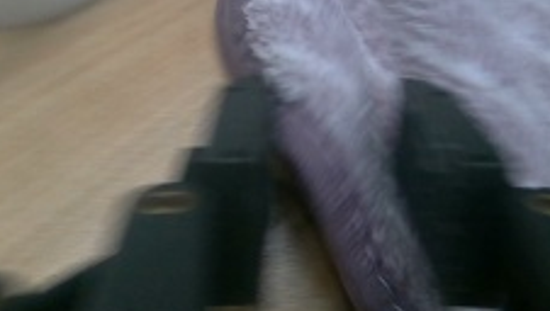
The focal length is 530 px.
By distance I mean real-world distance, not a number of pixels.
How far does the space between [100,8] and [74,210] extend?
0.167 ft

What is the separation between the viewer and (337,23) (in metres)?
0.108

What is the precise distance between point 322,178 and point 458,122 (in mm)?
24

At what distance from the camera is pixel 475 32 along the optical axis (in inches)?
4.56

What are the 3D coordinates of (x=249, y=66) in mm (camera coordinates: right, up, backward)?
(-5, 17, -99)

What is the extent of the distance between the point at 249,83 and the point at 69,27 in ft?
0.189

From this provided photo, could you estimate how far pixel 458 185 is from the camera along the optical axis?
74 millimetres

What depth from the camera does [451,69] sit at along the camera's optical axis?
0.109m

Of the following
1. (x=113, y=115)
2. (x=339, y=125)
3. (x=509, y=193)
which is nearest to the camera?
(x=509, y=193)

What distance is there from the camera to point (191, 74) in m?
0.123

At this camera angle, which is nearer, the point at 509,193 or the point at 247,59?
the point at 509,193

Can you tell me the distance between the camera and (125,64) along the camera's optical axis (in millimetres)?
123

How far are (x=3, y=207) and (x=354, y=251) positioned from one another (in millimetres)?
70

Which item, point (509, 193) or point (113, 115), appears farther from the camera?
point (113, 115)

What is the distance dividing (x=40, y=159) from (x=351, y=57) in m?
0.067

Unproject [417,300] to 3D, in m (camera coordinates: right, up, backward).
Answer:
(0.022, -0.022, -0.082)

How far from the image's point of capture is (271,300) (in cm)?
10.3

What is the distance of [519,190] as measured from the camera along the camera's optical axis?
0.238ft

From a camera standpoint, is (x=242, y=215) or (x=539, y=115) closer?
(x=242, y=215)

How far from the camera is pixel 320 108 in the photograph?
95mm

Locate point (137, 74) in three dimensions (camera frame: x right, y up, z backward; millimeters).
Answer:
(-31, 19, -122)

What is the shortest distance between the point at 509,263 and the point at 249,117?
4.4 centimetres

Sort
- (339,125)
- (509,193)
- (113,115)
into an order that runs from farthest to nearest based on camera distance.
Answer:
(113,115)
(339,125)
(509,193)
